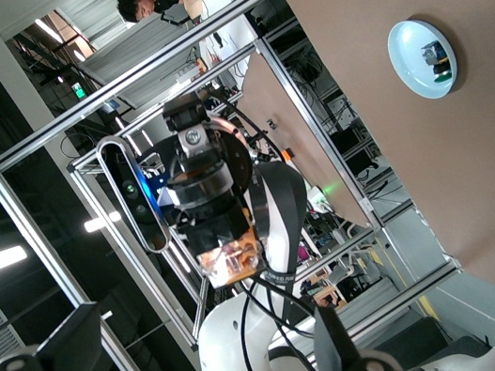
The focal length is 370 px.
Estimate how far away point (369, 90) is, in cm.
109.6
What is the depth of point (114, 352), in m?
1.264
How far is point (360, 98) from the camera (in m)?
1.185
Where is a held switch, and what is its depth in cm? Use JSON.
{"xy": [233, 262], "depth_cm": 22.5}
